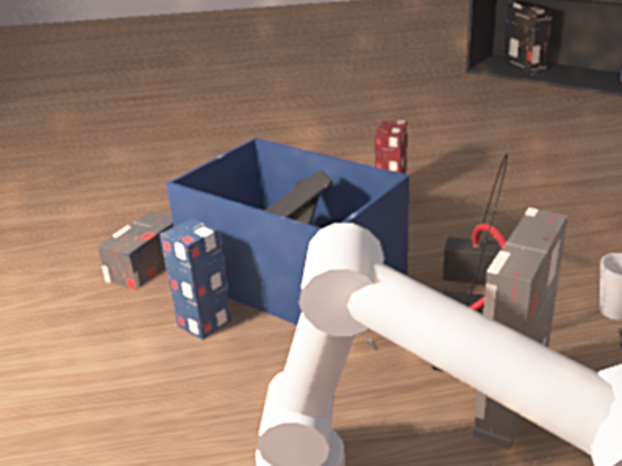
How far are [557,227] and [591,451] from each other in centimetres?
40.4

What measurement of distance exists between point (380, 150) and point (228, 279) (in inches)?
19.71

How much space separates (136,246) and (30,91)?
57.77 inches

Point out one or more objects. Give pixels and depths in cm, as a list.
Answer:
- cup (621, 286): 121.6 cm
- phone (300, 194): 135.0 cm
- box (196, 277): 122.3 cm

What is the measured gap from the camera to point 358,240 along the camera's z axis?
83.6cm

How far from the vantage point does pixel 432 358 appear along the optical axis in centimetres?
74.1

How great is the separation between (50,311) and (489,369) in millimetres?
975

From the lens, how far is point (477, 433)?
1029 millimetres

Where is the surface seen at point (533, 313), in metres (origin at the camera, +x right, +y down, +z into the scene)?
(0.299, 0.108, 0.931)

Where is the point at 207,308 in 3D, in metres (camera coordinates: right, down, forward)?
(-0.184, 0.135, 1.266)

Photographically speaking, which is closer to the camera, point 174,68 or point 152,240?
point 152,240

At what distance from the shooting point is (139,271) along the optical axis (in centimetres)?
143.7

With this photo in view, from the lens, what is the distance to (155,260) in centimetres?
147.4

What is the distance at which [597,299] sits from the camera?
1.317 meters

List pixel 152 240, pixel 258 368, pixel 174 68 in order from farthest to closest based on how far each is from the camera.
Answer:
pixel 174 68 > pixel 152 240 > pixel 258 368

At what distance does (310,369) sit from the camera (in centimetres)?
87.3

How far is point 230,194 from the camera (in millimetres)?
1504
